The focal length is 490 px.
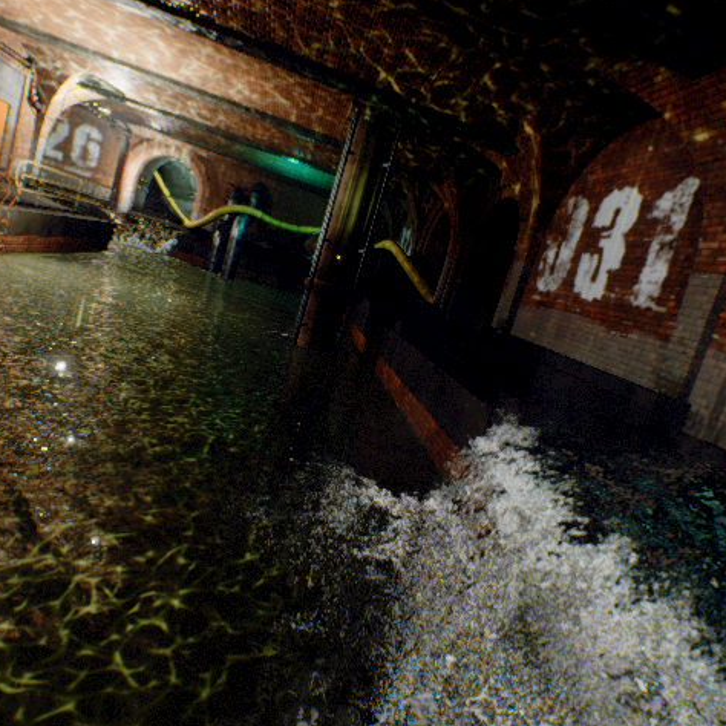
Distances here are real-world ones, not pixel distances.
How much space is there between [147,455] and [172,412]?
350 cm

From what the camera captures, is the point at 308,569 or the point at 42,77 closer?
the point at 308,569

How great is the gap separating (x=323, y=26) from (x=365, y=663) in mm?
9765

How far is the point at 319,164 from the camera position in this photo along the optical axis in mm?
18455

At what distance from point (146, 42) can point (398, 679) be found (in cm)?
1371

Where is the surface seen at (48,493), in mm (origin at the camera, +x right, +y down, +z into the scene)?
(-6619, 2737, 11028)

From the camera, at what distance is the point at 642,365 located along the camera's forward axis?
6.52 meters

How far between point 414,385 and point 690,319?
432 centimetres

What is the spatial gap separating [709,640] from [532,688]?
180 centimetres

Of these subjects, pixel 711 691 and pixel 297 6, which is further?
pixel 297 6

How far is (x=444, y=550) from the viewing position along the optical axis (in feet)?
19.9

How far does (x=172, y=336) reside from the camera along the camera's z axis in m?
25.5

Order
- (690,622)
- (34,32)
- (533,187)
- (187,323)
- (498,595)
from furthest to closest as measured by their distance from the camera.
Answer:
(187,323)
(34,32)
(533,187)
(498,595)
(690,622)

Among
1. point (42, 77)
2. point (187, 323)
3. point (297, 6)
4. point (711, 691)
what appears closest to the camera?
point (711, 691)

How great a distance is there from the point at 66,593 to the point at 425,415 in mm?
6613

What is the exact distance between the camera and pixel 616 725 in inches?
132

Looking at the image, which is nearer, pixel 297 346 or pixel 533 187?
pixel 533 187

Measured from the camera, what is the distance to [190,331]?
26292mm

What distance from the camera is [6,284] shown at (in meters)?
14.1

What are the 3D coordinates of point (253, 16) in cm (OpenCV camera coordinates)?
(-178, -572, 791)

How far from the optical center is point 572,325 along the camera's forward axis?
832 cm

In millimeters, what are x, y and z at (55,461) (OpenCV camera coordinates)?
(-7207, 2294, 12253)

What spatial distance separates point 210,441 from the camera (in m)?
15.4
